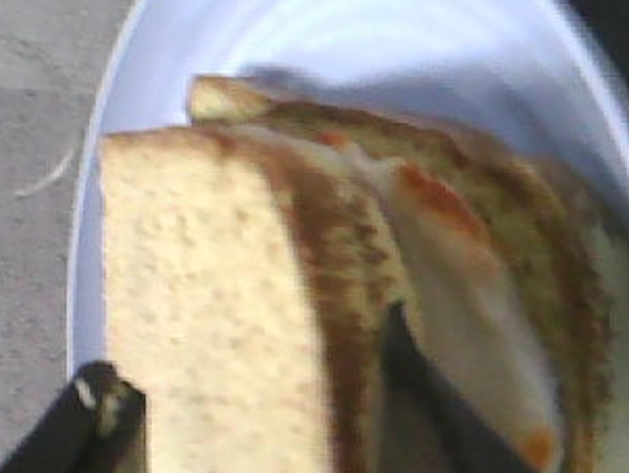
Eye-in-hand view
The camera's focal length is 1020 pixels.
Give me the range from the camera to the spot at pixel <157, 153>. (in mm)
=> around 186 mm
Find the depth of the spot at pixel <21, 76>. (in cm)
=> around 44 cm
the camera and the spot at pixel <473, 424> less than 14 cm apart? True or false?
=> true
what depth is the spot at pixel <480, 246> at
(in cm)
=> around 18 cm
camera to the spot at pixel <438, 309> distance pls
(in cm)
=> around 17 cm
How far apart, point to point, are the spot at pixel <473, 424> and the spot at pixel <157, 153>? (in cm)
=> around 10 cm
